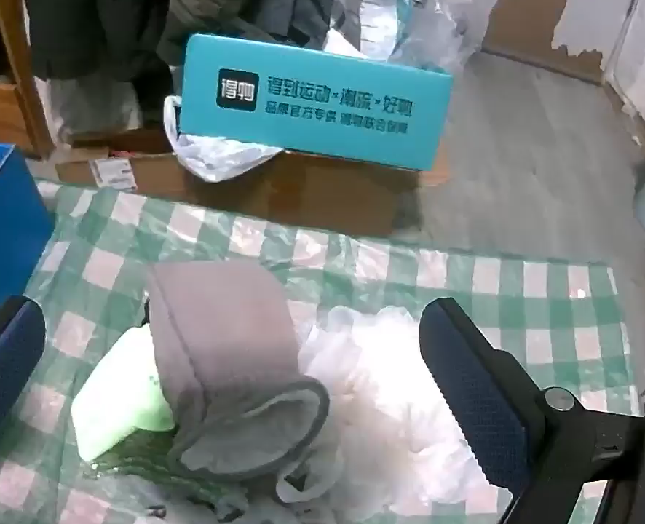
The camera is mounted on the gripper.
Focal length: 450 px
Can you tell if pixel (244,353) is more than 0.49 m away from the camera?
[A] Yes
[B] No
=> B
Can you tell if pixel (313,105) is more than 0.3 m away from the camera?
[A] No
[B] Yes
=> B
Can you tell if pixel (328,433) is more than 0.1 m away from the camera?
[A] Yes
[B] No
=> A
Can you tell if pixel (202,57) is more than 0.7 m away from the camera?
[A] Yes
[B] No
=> B
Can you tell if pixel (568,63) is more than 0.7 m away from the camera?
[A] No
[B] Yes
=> B
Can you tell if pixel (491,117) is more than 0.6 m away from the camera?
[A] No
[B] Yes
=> B
